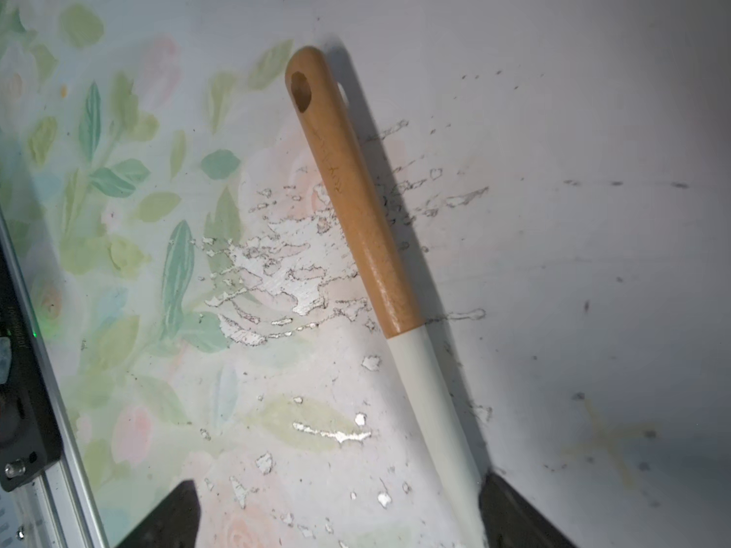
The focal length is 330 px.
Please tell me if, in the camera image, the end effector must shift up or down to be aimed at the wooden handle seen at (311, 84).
up
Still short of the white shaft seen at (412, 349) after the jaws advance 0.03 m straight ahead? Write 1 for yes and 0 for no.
1
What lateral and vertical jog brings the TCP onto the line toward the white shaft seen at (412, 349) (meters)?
0.032 m right and 0.014 m up
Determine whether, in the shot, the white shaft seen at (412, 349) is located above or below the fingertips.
above
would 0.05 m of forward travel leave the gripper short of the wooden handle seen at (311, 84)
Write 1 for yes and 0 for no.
1
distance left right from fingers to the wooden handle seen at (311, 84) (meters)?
0.009 m left
